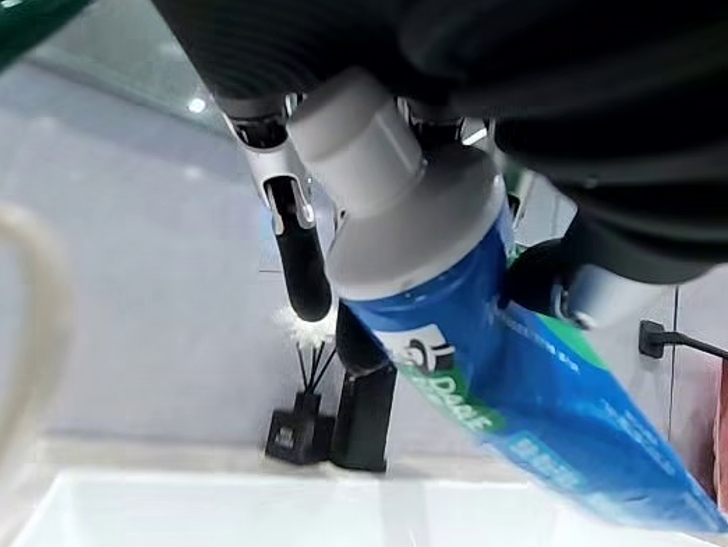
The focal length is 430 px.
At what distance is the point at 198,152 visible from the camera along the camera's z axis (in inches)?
17.60

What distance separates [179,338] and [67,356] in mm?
82

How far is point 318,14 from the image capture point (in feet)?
0.21

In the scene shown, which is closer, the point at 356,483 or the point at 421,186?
the point at 421,186

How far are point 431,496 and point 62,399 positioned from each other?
320 millimetres

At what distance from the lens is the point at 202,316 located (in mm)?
428

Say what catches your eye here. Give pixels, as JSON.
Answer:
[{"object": "tube", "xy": [533, 402]}]

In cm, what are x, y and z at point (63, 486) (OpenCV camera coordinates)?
(-17.3, 12.4, 26.6)

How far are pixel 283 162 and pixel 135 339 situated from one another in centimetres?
34.7

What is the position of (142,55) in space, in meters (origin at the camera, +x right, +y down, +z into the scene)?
(-0.204, -0.203, 0.436)

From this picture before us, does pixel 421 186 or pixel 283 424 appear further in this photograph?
pixel 283 424

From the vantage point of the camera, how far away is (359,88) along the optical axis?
7.9cm

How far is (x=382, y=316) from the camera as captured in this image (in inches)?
4.07

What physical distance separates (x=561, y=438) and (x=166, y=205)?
0.40 meters

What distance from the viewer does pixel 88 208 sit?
15.92 inches

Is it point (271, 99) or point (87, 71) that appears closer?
point (271, 99)

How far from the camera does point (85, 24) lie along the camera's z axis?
420 mm

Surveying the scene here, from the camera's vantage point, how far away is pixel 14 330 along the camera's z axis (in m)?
0.37
